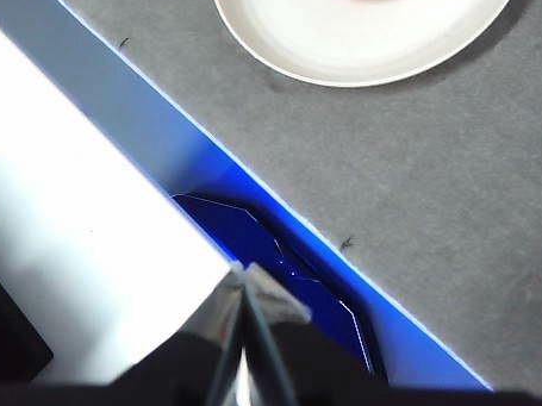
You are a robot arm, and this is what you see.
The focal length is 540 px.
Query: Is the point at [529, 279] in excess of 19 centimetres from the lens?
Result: Yes
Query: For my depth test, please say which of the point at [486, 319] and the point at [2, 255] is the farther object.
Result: point at [2, 255]
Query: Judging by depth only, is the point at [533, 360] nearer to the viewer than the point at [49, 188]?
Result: Yes
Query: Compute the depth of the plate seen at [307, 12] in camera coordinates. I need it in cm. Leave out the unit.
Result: 36.5
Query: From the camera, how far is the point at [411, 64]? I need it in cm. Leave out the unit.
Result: 33.5
